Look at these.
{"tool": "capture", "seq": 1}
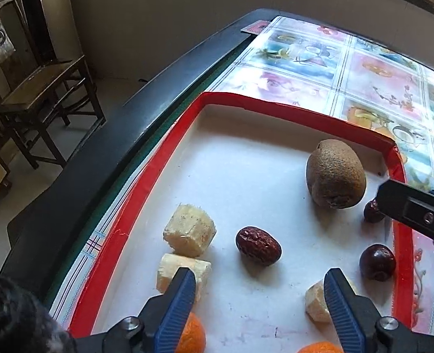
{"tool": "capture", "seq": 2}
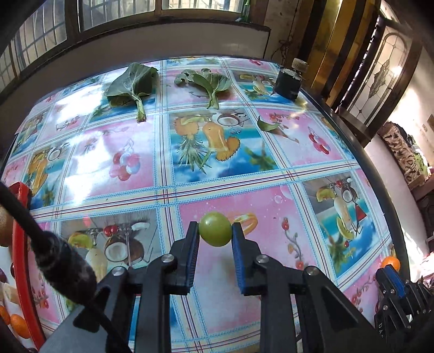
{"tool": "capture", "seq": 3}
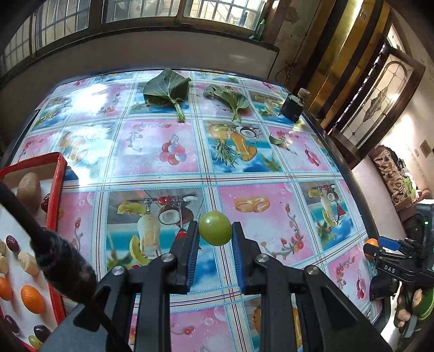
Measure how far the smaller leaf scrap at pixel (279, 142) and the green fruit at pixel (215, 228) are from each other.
271 millimetres

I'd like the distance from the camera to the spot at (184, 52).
862 millimetres

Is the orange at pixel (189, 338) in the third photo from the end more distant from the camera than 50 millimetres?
yes

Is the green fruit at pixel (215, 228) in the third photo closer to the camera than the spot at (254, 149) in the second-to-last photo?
yes

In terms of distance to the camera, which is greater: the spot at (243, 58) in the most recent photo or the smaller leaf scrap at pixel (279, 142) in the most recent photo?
the spot at (243, 58) in the most recent photo

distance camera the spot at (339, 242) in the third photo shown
216 millimetres

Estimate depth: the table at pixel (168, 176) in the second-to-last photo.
173 millimetres

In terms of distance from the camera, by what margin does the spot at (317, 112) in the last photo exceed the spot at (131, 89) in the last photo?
834 millimetres

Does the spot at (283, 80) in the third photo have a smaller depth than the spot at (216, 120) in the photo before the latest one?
no

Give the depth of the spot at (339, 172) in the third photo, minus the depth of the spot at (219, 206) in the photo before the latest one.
164 millimetres

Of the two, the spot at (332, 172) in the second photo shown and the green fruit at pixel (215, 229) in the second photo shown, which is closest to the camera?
the green fruit at pixel (215, 229) in the second photo shown

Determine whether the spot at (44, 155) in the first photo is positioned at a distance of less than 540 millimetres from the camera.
no

